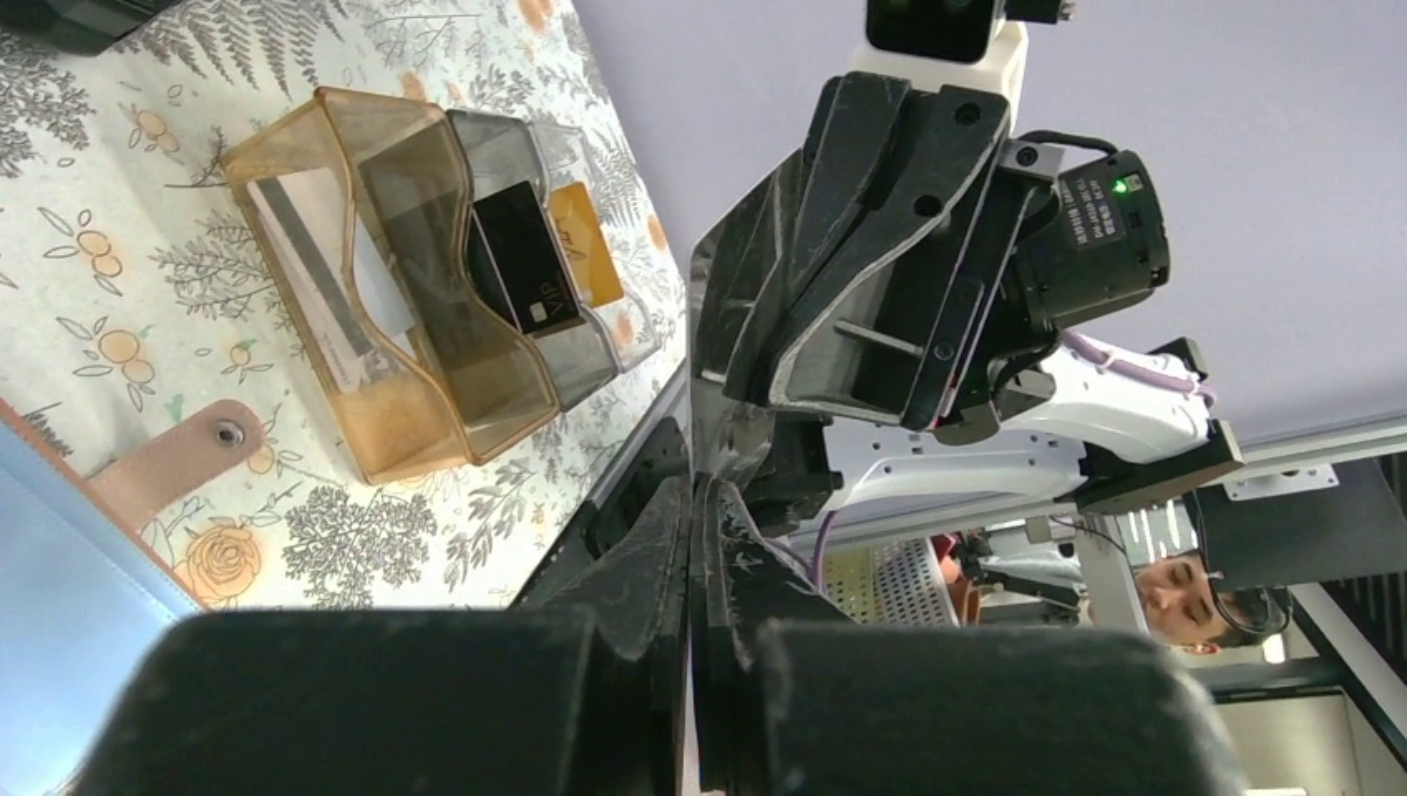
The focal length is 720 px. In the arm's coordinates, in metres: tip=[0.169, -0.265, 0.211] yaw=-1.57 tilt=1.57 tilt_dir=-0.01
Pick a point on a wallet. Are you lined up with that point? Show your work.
Wallet: pixel (95, 596)
Going straight down, the gripper lands at: (134, 638)
Gap right in the image ≈ -0.015 m
Gap up in the image ≈ 0.007 m
Image right, in the arm's axes = (cos(yaw), sin(yaw)) = (cos(-1.57), sin(-1.57)) = (0.001, -1.000)
Image up, in the arm's axes = (-sin(yaw), cos(yaw)) = (1.000, 0.001)
Move = gap right × image right + gap up × image up = -0.015 × (0.001, -1.000) + 0.007 × (1.000, 0.001) = (0.007, 0.015) m
Target = tip + move = (0.169, -0.265) + (0.007, 0.015) = (0.176, -0.250) m
Length of the move = √(0.007² + 0.015²) = 0.017 m
Lined up (within 0.02 m)? 0.017 < 0.02, so yes
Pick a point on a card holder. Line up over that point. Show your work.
Card holder: pixel (349, 174)
Going straight down, the gripper lands at: (134, 638)
Gap right in the image ≈ -0.033 m, after correcting for the viewing angle (in raw pixels, the point is right of the landing spot)
Gap up in the image ≈ 0.162 m
Image right, in the arm's axes = (cos(yaw), sin(yaw)) = (cos(-1.57), sin(-1.57)) = (0.001, -1.000)
Image up, in the arm's axes = (-sin(yaw), cos(yaw)) = (1.000, 0.001)
Move = gap right × image right + gap up × image up = -0.033 × (0.001, -1.000) + 0.162 × (1.000, 0.001) = (0.162, 0.033) m
Target = tip + move = (0.169, -0.265) + (0.162, 0.033) = (0.331, -0.232) m
Length of the move = √(0.162² + 0.033²) = 0.165 m
Lined up before moving (within 0.02 m)? 0.165 ≥ 0.02, so no
